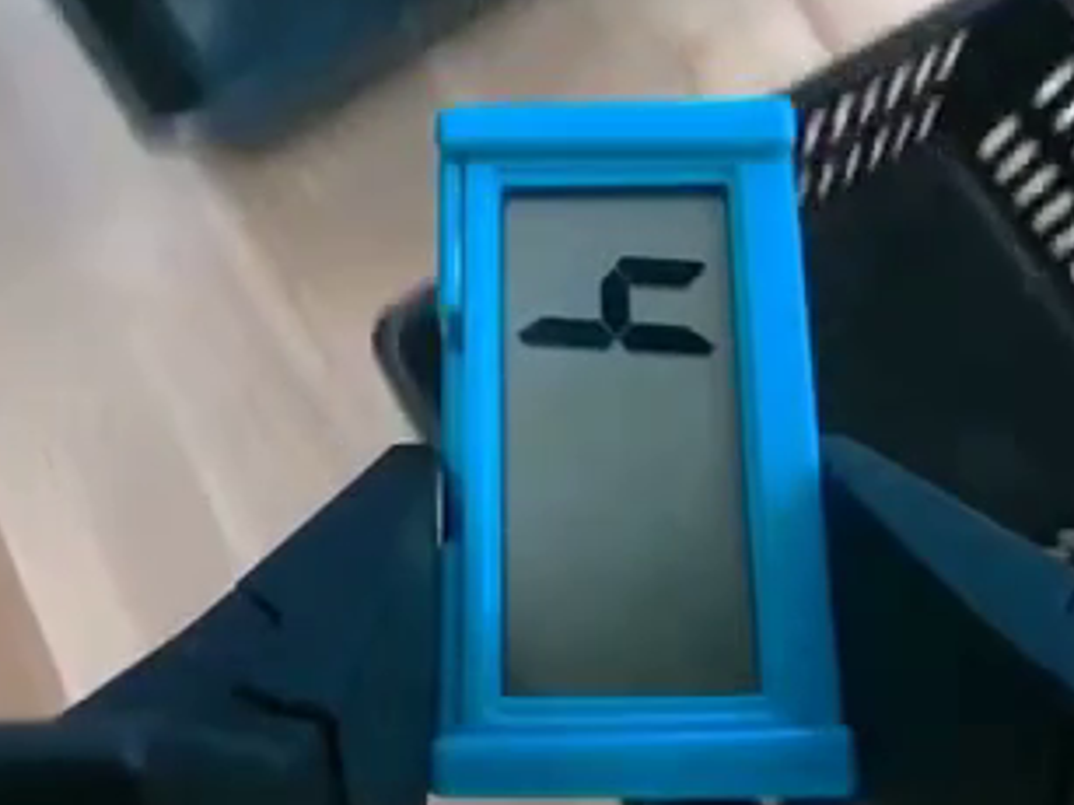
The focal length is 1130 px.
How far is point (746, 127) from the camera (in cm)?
10.7
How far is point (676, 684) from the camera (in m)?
0.094
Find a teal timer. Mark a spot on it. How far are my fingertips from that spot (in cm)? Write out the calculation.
Where the fingertips would meet: pixel (645, 480), depth ≈ 10.9 cm
Teal timer: pixel (638, 652), depth ≈ 9.5 cm
Ahead = object depth - fingertip depth = 9.5 - 10.9 = -1.4 cm
Right of the fingertips ≈ -0.2 cm
Down from the fingertips ≈ 1.2 cm
Total distance = √(ahead² + right² + down²) = √((-1.4)² + (-0.2)² + 1.2²) = 1.9 cm
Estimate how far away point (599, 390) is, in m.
0.102
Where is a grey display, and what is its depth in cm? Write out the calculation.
Position in the image: (624, 425)
Opposite edges: (631, 194), (631, 694)
Span in the image = 694 - 194 = 500 px
True span ≈ 4.5 cm
Distance from the camera = focal length · true span / span in the image = 1130 · 4.5 / 500 = 10.2 cm
